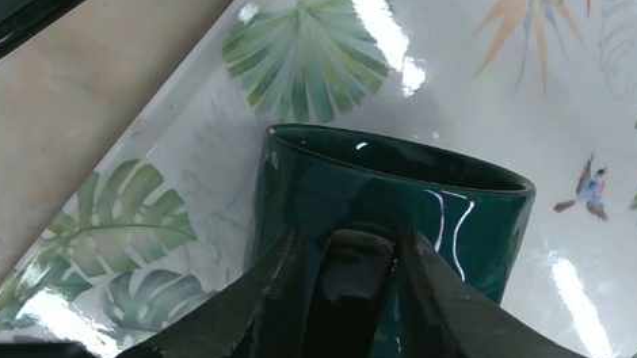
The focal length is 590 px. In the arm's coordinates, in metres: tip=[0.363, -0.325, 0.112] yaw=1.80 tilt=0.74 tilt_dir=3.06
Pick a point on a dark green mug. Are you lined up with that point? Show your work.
Dark green mug: pixel (355, 186)
Going straight down, the gripper lands at: (351, 245)
Error right in the picture ≈ 0.003 m
Error up in the picture ≈ 0.014 m
Picture right, in the arm's axes = (cos(yaw), sin(yaw)) = (cos(1.80), sin(1.80)) = (-0.227, 0.974)
Picture up, in the arm's axes = (-sin(yaw), cos(yaw)) = (-0.974, -0.227)
Move = error right × picture right + error up × picture up = 0.003 × (-0.227, 0.974) + 0.014 × (-0.974, -0.227) = (-0.014, 0.000) m
Target = tip + move = (0.363, -0.325) + (-0.014, 0.000) = (0.349, -0.325) m
Length of the move = √((-0.014)² + 0.000²) = 0.014 m
Lined up (within 0.02 m)? 0.014 < 0.02, so yes
